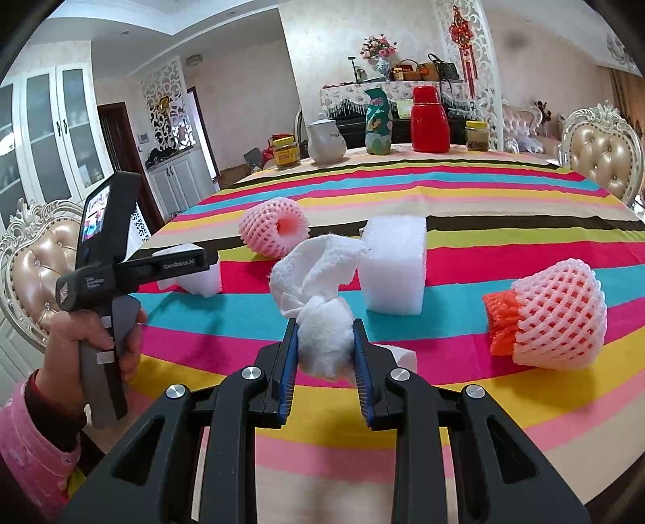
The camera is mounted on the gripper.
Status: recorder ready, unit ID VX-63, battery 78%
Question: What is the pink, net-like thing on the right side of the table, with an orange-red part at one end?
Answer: It looks like a foam mesh sleeve of the kind used to protect fruit.

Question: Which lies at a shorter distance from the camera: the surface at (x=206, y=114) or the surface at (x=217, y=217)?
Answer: surface at (x=217, y=217)

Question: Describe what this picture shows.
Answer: A black two-jawed gripper holds a crumpled white wad over a table with a colourful striped cloth, with foam netting, a white block and containers around it, while a hand holds a black device on the left.

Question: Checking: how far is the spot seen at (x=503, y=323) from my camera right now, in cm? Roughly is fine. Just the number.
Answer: 13

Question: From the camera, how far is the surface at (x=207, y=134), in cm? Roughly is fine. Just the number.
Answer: 350

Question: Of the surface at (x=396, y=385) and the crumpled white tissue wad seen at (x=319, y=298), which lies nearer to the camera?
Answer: surface at (x=396, y=385)

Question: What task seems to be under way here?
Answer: Picking up a crumpled white wad

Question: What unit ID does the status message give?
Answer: The unit ID is VX-63.

